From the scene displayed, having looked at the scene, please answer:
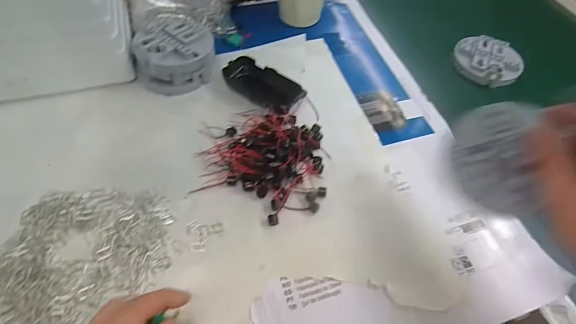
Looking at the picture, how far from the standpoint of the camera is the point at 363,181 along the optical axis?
0.409 metres

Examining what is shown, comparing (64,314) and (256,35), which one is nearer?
(64,314)

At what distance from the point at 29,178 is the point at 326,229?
0.336 meters

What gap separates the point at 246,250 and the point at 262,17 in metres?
0.409

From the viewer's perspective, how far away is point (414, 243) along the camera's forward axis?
14.75 inches

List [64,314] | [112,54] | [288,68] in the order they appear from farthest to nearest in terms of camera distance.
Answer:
1. [288,68]
2. [112,54]
3. [64,314]

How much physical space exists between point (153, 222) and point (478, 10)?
80.1 cm

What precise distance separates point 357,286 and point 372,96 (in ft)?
0.868

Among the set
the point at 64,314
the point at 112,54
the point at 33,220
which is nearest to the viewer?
the point at 64,314

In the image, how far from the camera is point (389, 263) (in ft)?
1.193

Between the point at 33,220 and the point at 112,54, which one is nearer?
the point at 33,220

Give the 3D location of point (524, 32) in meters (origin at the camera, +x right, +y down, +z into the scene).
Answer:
(0.495, -0.271, 0.706)

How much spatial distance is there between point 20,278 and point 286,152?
28.6 cm

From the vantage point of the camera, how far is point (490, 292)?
344mm

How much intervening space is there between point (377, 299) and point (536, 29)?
676 mm

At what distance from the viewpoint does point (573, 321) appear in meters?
0.339

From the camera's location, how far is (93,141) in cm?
41.3

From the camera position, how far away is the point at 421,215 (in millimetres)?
391

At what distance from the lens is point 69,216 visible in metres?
0.363

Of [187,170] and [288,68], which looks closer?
[187,170]

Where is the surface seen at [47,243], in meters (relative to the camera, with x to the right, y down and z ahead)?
(-0.243, 0.082, 0.350)

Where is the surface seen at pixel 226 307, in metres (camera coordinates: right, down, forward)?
(-0.058, 0.138, 0.331)

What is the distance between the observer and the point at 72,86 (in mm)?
429
